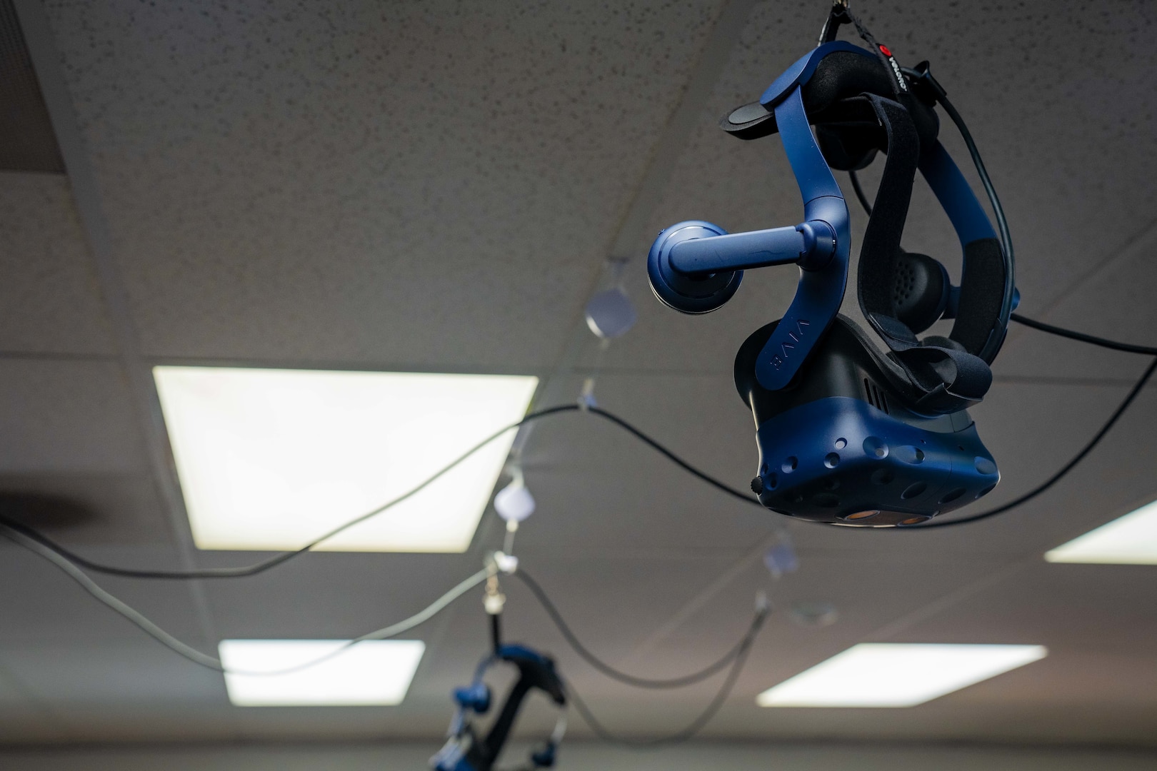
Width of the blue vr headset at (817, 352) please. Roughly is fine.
22 cm

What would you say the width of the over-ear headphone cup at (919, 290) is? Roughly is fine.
5 cm

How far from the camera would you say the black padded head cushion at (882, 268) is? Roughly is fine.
78 cm

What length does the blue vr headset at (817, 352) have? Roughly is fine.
32 cm

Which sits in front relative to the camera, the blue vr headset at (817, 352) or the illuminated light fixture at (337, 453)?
the blue vr headset

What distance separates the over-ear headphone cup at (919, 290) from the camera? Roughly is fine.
83 cm

